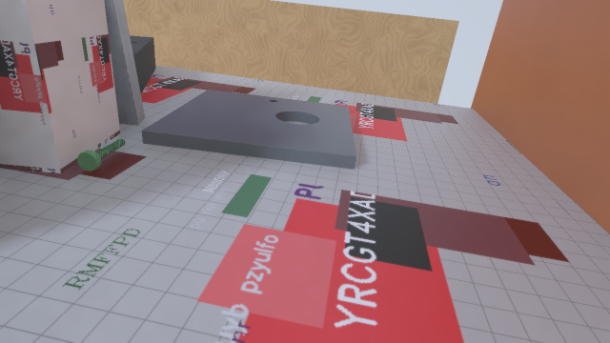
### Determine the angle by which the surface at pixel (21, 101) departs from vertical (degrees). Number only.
0

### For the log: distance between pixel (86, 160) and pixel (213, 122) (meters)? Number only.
0.12

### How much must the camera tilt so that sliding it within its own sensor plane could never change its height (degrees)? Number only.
65

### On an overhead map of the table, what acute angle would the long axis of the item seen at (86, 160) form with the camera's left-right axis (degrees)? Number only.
84

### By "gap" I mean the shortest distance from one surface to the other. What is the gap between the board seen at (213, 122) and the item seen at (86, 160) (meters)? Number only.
0.02

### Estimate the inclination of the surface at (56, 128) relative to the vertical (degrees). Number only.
1

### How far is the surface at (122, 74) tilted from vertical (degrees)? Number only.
11

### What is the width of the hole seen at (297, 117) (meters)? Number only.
0.05

